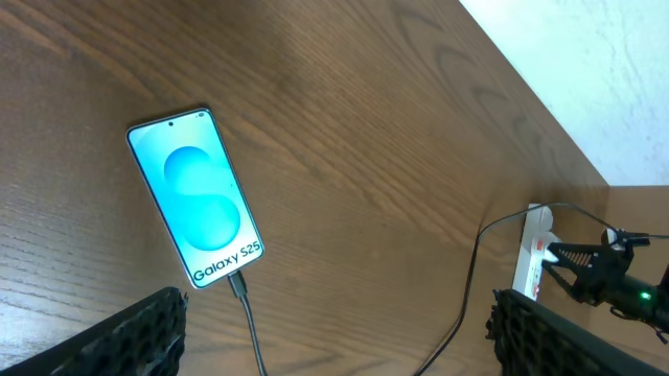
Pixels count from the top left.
Pixel (373, 305) has a depth from the camera of 42.6 centimetres.
The distance separating pixel (134, 255) and pixel (131, 273) is roughly 1.4 centimetres.
The distance separating pixel (631, 187) and pixel (373, 305) is roughly 91.5 centimetres.
In this photo, of pixel (631, 187) and pixel (332, 289), the more distant one is pixel (631, 187).
From where the picture was taken, pixel (131, 273) is about 27.0 centimetres away.
In the real scene, pixel (332, 289) and pixel (535, 221) are separated by 46.3 centimetres, point to point.
The estimated depth of pixel (134, 255) from the camera is 27.1 centimetres.
